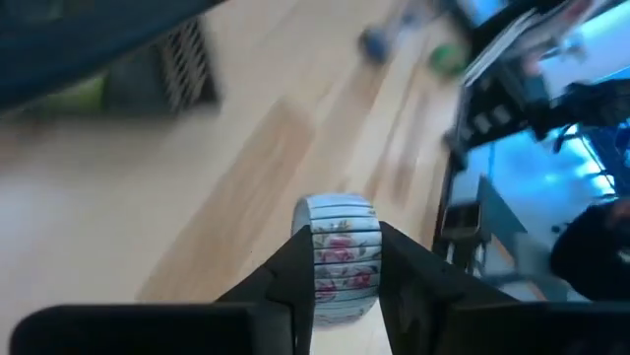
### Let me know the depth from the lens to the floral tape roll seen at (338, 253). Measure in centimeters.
8.9 centimeters

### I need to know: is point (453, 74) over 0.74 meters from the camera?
nope

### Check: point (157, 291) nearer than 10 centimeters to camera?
nope

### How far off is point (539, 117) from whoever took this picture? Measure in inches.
26.4 inches

